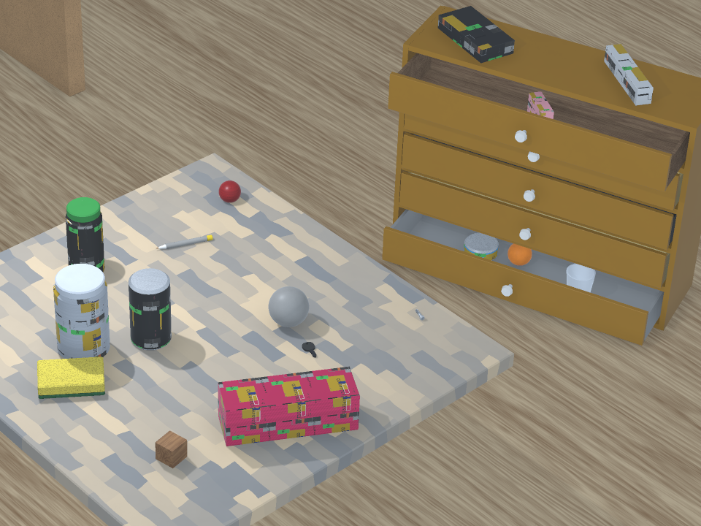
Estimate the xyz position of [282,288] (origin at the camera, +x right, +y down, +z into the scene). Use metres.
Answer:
(-0.110, 0.042, 3.268)

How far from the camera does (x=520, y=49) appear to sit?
4.700 metres

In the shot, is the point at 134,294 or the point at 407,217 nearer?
the point at 134,294

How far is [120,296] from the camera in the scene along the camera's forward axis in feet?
10.962

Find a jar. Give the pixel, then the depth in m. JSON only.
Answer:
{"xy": [81, 312], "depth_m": 3.129}

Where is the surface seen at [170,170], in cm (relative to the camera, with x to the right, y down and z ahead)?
(-47.2, -24.2, 526.4)

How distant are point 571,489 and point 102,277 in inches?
61.27

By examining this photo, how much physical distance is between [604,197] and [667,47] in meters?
1.339

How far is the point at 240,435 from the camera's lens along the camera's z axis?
304.8cm

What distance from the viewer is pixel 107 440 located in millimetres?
3056

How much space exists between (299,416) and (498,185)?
1.829 metres

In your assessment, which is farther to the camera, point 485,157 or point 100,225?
point 485,157

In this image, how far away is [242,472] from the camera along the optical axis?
301.1cm

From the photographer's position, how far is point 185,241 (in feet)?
11.333

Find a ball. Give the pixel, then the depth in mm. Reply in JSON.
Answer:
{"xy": [288, 306], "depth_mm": 3247}

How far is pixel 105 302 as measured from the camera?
3.154m

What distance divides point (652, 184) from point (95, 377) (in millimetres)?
1730

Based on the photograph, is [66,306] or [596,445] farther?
[596,445]

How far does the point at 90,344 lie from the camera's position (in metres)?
3.171
